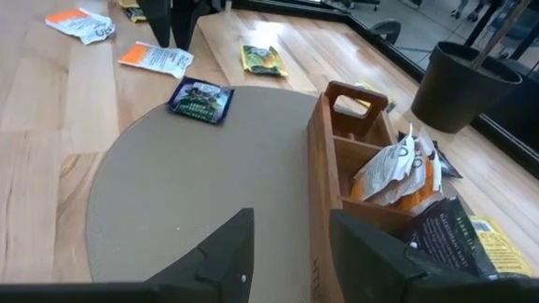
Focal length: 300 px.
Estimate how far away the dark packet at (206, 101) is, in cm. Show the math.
Real span ≈ 6.5 cm
Endpoints: (174, 92), (228, 108)
Span in the image = sqrt((228 - 174)^2 + (108 - 92)^2) = 56 px
Depth = focal length * real span / span in the image = 300 * 6.5 / 56 = 34.8 cm
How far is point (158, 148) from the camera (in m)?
0.287
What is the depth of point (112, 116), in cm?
30.3
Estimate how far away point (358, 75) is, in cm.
52.8
